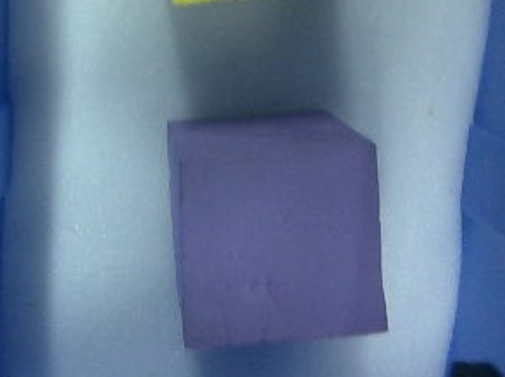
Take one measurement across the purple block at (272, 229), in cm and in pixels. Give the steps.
Physical size: about 6.0 cm
Endpoints: (175, 237), (379, 221)
Size in the image = sqrt((379 - 175)^2 + (237 - 221)^2) = 205 px
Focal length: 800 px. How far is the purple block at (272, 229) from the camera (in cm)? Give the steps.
Distance = focal length * physical size / size in the image = 800 * 6.0 / 205 = 23.4 cm
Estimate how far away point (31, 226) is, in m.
0.293
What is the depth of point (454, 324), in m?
0.299
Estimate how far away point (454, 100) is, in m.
0.287
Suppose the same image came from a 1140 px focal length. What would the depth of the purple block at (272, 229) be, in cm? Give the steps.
Distance = focal length * physical size / size in the image = 1140 * 6.0 / 205 = 33.4 cm
